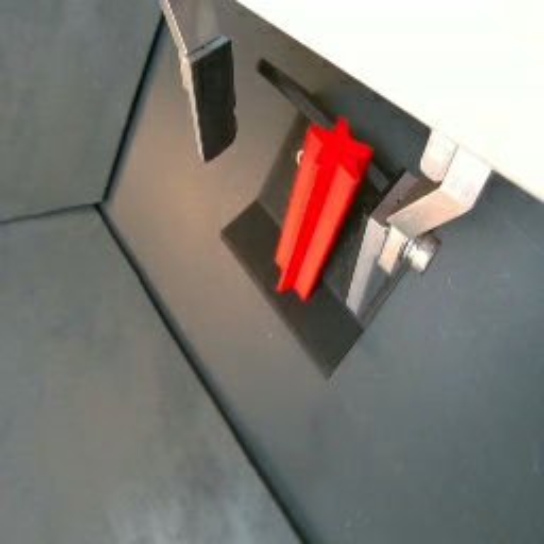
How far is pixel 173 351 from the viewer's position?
344 millimetres

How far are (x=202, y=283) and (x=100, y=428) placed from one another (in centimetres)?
14.3

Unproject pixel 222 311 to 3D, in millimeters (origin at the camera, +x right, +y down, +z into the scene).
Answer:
(-43, 29, 323)

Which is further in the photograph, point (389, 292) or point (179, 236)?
point (179, 236)

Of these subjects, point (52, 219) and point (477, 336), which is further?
point (52, 219)

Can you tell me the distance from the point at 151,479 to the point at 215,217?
192mm

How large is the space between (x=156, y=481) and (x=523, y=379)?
11.62 inches

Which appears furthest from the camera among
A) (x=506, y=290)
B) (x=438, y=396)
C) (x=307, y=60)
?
(x=307, y=60)

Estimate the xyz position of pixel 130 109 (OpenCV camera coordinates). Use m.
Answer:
(-0.148, -0.133, 0.360)

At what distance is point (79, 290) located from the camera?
1.202 ft

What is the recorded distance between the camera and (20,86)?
335 millimetres

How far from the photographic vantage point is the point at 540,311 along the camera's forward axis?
197 millimetres

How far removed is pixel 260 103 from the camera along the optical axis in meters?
0.280

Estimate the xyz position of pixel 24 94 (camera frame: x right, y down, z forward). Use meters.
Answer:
(-0.249, -0.137, 0.339)

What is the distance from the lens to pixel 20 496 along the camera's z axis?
0.299 m

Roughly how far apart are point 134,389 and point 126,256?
0.124m

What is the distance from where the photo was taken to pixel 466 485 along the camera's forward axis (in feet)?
0.743

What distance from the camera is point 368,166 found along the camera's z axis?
0.183 metres

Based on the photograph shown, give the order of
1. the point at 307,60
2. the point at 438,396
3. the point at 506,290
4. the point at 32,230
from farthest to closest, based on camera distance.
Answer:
the point at 32,230, the point at 307,60, the point at 438,396, the point at 506,290

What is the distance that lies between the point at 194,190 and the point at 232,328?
0.355 feet

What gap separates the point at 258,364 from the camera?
30.7 centimetres

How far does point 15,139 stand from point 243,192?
0.265 metres

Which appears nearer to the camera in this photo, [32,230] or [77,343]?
[77,343]
